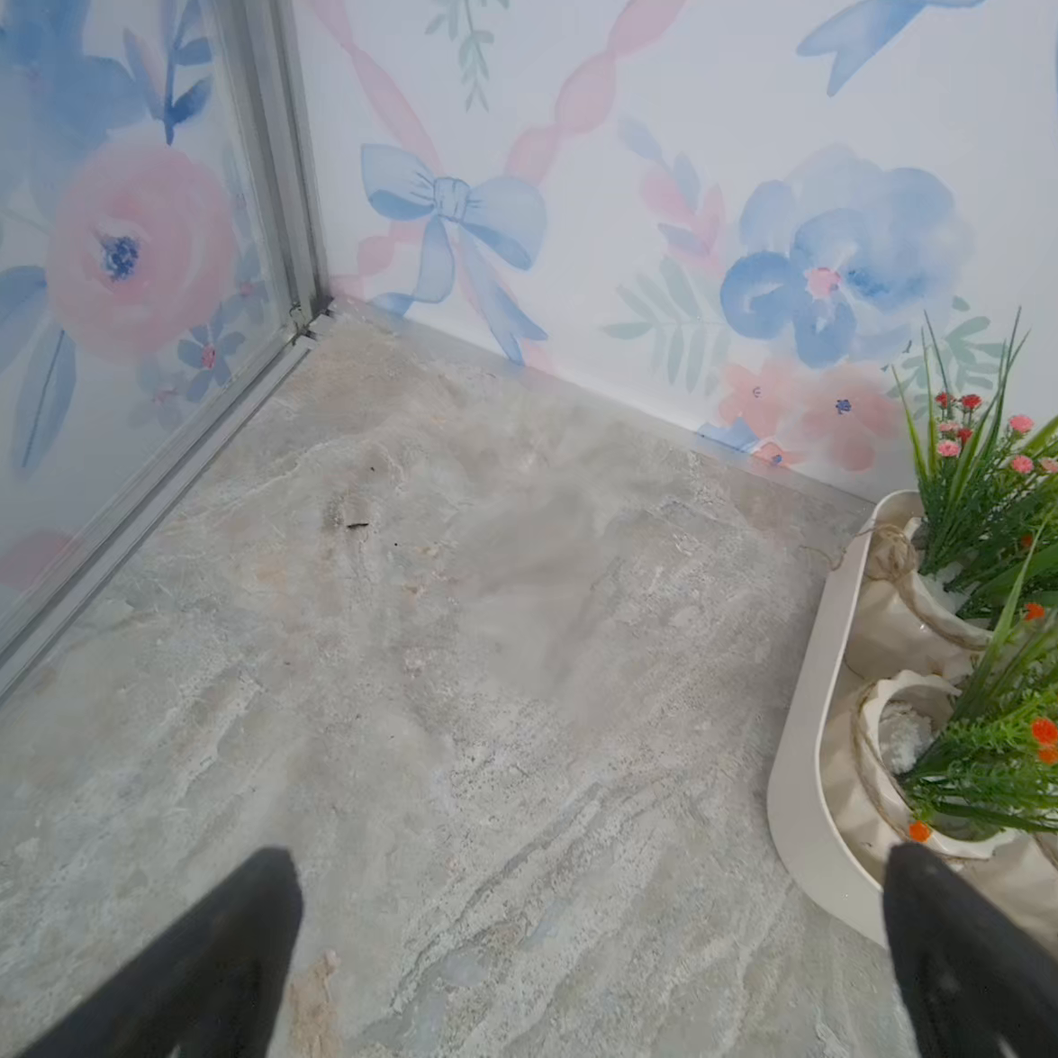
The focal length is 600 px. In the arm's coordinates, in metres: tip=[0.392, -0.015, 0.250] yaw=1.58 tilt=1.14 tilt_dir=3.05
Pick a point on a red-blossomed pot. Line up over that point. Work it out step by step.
Red-blossomed pot: pixel (906, 632)
Spot straight below the gripper: (480, 968)
Offset right in the picture ~ 0.230 m
Offset up in the picture ~ 0.155 m
Picture right, in the arm's axes = (cos(yaw), sin(yaw)) = (cos(1.58), sin(1.58)) = (-0.009, 1.000)
Picture up, in the arm's axes = (-sin(yaw), cos(yaw)) = (-1.000, -0.009)
Move = offset right * picture right + offset up * picture up = 0.230 * (-0.009, 1.000) + 0.155 * (-1.000, -0.009) = (-0.157, 0.229) m
New position = tip + move = (0.392, -0.015) + (-0.157, 0.229) = (0.235, 0.214) m
Distance to move = sqrt((-0.157)**2 + 0.229**2) = 0.278 m
Lined up to begin with (within 0.02 m)? 0.278 >= 0.02, so no
